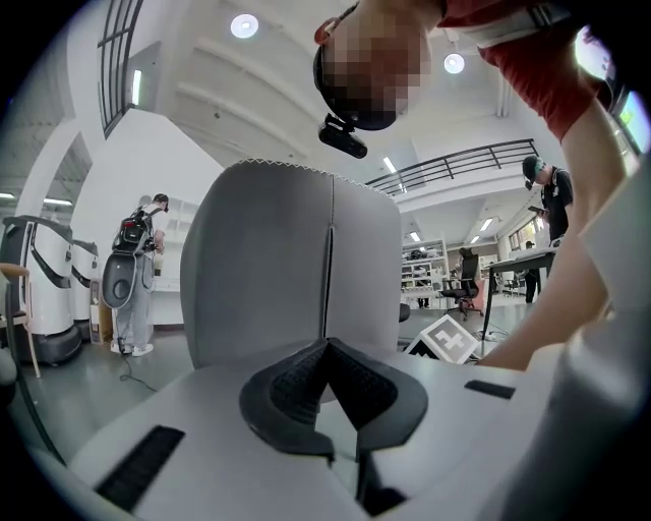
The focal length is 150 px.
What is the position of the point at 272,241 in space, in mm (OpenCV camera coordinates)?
(-59, -22, 164)

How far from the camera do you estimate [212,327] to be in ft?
0.466

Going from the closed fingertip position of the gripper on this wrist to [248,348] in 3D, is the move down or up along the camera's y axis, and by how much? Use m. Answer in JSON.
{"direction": "down", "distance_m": 0.050}

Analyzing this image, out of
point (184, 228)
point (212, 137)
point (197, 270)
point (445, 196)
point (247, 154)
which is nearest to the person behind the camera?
point (197, 270)

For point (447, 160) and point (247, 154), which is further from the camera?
point (247, 154)

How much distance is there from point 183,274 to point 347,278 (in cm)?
21.1

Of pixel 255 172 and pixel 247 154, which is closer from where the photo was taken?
pixel 255 172

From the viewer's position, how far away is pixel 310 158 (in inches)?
212.87

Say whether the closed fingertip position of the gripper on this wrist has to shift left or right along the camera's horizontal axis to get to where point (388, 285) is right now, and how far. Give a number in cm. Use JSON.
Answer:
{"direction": "right", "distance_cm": 9.5}

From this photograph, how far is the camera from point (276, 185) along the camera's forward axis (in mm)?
161

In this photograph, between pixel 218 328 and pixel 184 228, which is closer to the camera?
pixel 218 328

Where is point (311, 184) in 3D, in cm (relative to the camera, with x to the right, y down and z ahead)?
(-1.7, -9.5, 17.7)

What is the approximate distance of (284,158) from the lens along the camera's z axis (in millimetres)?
5321

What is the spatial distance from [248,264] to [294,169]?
124 mm

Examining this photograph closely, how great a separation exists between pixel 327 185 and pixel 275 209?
7.4 cm

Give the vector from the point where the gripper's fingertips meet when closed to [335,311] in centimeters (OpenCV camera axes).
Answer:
(0.5, 1.5, 9.1)

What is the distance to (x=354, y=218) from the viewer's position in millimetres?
204

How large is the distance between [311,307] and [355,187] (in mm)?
175

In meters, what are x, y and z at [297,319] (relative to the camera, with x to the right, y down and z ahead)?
(-0.034, 0.071, 0.181)

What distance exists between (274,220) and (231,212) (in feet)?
0.156

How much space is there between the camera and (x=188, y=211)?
5.849 feet

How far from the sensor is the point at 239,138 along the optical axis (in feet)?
13.767

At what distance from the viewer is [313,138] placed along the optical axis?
465.9 centimetres

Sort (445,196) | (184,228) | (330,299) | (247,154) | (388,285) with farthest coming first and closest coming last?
(247,154) > (445,196) > (184,228) > (388,285) > (330,299)

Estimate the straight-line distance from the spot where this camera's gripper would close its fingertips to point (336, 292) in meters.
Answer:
0.091

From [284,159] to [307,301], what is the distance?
270.19 inches

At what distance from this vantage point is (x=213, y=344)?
142mm
